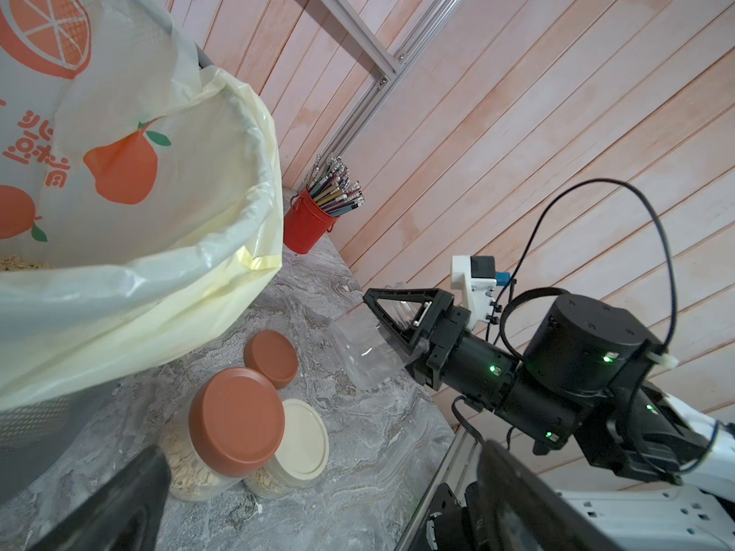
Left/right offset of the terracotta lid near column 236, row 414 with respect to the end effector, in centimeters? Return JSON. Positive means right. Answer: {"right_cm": -7.4}
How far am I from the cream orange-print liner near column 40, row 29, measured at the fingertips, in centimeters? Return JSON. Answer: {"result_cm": 27.3}
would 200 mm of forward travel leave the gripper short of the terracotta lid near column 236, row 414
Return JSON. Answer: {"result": false}
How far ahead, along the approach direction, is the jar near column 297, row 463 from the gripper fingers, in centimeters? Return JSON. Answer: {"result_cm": 13.6}
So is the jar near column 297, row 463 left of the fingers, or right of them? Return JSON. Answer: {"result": "left"}
